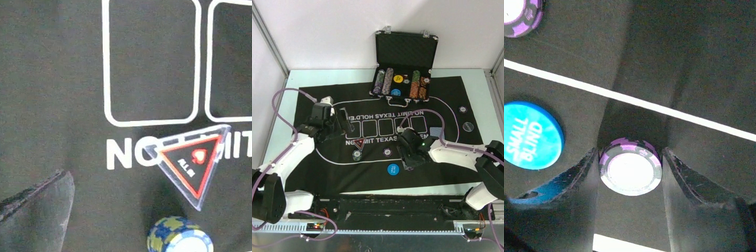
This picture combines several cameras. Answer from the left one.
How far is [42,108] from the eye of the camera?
223 mm

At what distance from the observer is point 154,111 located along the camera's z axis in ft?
0.79

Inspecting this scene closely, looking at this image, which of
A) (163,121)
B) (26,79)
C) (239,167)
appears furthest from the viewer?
(239,167)

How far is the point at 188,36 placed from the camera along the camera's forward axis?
0.787ft

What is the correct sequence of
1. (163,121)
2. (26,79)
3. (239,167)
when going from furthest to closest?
(239,167) → (163,121) → (26,79)

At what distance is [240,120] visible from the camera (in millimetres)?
260

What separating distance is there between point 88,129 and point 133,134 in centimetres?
3.2

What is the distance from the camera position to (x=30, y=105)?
0.724ft

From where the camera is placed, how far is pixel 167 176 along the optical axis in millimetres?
251

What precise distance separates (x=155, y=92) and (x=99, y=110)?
4.3 centimetres

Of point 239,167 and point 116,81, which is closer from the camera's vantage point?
point 116,81

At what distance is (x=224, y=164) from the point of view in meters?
0.26

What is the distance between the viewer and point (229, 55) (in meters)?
0.25

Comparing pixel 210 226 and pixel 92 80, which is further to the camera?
pixel 210 226

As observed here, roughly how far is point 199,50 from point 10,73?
0.13m

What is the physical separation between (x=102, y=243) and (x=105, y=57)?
0.14m

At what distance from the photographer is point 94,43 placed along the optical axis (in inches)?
8.86

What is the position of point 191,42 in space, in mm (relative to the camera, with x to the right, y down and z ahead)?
(49, -62, 241)

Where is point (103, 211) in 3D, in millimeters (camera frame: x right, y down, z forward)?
(-16, 63, 243)

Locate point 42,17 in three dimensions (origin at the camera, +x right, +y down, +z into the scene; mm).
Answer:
(-51, -68, 215)

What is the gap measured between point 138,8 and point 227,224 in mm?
189
